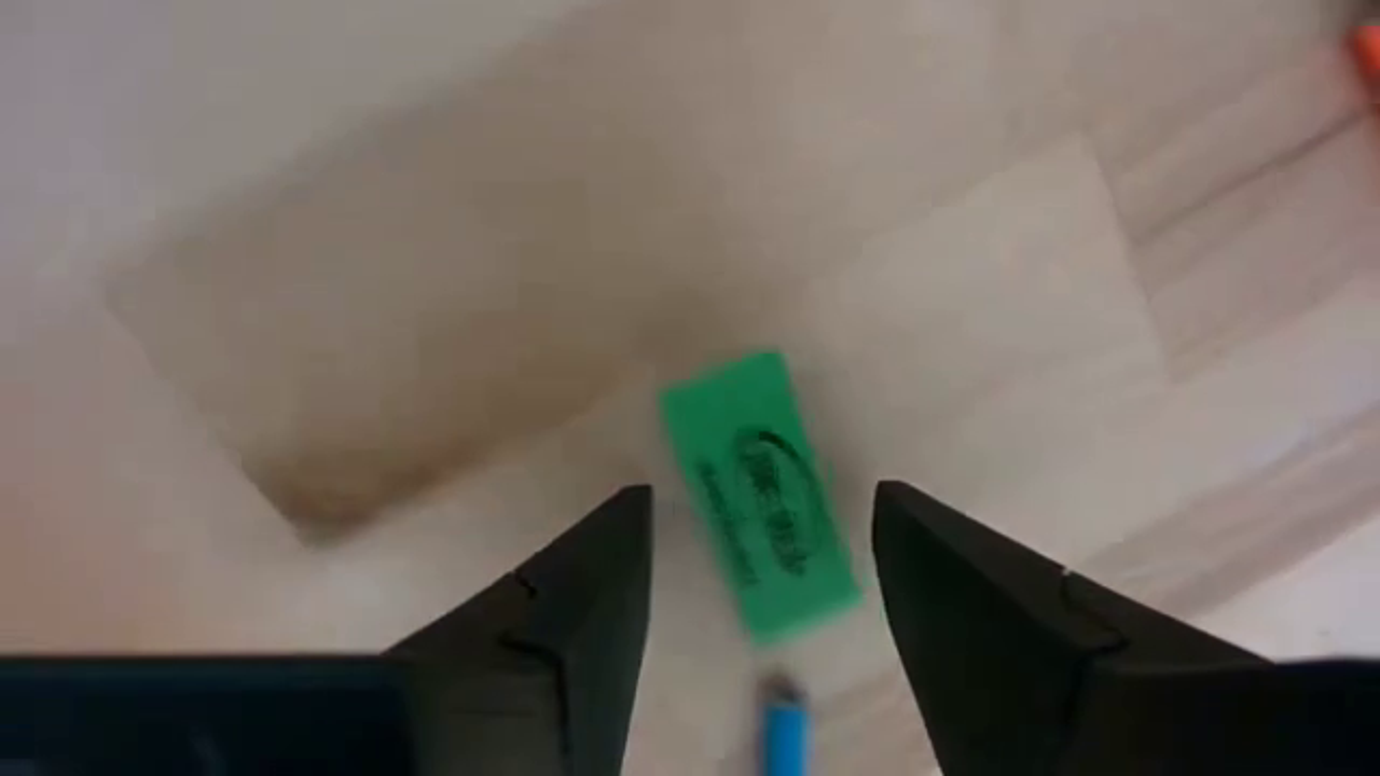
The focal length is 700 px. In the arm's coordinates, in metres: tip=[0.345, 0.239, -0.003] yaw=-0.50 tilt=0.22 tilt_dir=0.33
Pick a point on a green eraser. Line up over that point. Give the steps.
Green eraser: pixel (760, 494)
Going straight down, the gripper lands at: (761, 509)
Error right in the picture ~ -0.001 m
Error up in the picture ~ 0.003 m
Picture right, in the arm's axes = (cos(yaw), sin(yaw)) = (cos(-0.50), sin(-0.50)) = (0.878, -0.479)
Picture up, in the arm's axes = (-sin(yaw), cos(yaw)) = (0.479, 0.878)
Move = error right * picture right + error up * picture up = -0.001 * (0.878, -0.479) + 0.003 * (0.479, 0.878) = (0.001, 0.003) m
New position = tip + move = (0.345, 0.239) + (0.001, 0.003) = (0.346, 0.242) m
Length of the move = sqrt(0.001**2 + 0.003**2) = 0.003 m
Lined up before moving (within 0.02 m)? 0.003 < 0.02, so yes
